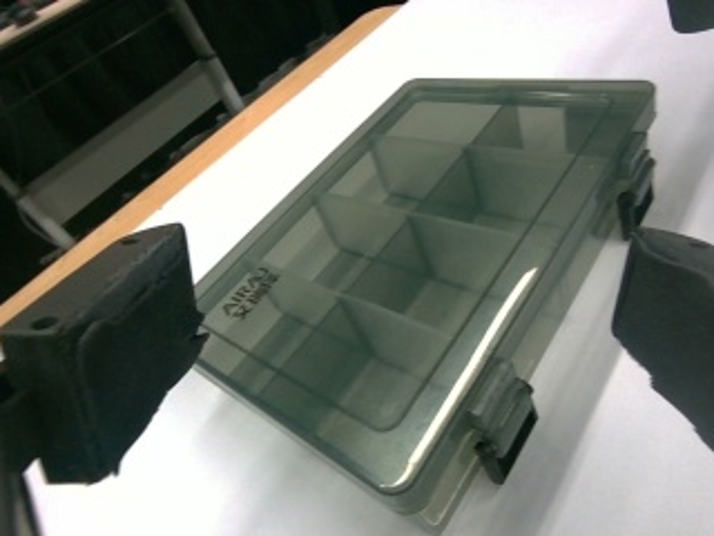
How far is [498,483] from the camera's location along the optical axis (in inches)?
6.14

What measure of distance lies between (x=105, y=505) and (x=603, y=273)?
23.4 cm

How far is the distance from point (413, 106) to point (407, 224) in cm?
9.9

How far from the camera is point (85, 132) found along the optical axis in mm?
1722

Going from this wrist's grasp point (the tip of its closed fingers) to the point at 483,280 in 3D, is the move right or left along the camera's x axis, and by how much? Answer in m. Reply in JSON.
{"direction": "right", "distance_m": 0.029}

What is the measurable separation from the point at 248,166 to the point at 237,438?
0.238 meters

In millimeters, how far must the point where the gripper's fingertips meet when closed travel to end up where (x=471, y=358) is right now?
45

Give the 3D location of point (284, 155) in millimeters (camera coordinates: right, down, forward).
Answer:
(-56, -88, 379)

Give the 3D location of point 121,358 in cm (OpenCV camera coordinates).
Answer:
(-3.6, 1.4, 7.4)

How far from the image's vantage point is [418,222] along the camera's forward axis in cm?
20.1

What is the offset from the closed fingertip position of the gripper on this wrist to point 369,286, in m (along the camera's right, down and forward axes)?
(-0.008, 0.006, 0.086)

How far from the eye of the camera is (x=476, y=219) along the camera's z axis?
0.244 m

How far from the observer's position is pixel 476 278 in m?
0.205

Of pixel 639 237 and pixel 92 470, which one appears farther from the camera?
pixel 639 237

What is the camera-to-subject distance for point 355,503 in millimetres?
171

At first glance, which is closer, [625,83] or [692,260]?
[692,260]

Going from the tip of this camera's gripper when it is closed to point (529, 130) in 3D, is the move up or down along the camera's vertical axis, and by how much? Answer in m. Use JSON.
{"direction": "up", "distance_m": 0.069}

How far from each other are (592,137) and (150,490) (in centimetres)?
23.5

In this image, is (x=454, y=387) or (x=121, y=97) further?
(x=121, y=97)

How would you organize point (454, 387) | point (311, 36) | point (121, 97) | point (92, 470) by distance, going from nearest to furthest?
1. point (92, 470)
2. point (454, 387)
3. point (121, 97)
4. point (311, 36)

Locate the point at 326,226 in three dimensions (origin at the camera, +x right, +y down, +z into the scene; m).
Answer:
(-0.015, -0.021, 0.253)

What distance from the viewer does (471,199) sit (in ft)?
0.780

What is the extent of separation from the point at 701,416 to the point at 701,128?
223 mm

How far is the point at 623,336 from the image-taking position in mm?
94

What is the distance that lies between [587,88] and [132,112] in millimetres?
1814

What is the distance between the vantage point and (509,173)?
8.52 inches

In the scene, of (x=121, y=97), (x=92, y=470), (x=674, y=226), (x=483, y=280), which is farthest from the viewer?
(x=121, y=97)
